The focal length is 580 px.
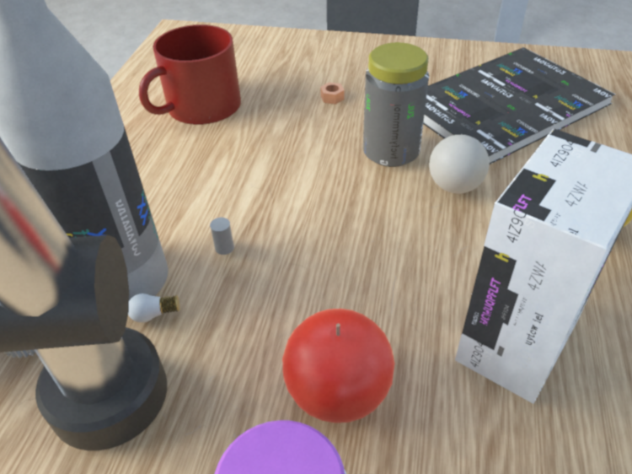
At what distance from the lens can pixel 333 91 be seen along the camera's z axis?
0.712 meters

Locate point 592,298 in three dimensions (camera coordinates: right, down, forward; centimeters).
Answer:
(23.0, 5.1, 48.2)

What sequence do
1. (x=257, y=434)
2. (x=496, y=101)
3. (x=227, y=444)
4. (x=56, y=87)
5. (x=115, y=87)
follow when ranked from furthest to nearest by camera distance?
(x=115, y=87) → (x=496, y=101) → (x=227, y=444) → (x=56, y=87) → (x=257, y=434)

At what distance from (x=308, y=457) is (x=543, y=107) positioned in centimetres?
52.5

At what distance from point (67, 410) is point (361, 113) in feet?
1.481

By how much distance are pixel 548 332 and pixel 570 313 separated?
0.026m

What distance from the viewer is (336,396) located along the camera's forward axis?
0.367 metres

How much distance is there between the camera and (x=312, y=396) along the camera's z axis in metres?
0.372

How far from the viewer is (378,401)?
0.383m

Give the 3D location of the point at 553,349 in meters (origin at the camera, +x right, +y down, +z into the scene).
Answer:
(0.151, 0.072, 0.371)

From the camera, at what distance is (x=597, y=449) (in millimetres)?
392

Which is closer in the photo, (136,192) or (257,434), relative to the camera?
(257,434)

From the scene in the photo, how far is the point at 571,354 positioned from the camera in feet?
1.460

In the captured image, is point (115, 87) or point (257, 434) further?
point (115, 87)

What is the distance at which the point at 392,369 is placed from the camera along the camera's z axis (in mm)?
389

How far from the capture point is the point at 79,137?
0.371m

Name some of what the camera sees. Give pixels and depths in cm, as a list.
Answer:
- jar (394,103): 55.0 cm
- book (511,102): 66.7 cm
- cap (222,235): 51.2 cm
- box (545,257): 33.0 cm

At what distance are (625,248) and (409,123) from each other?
227mm
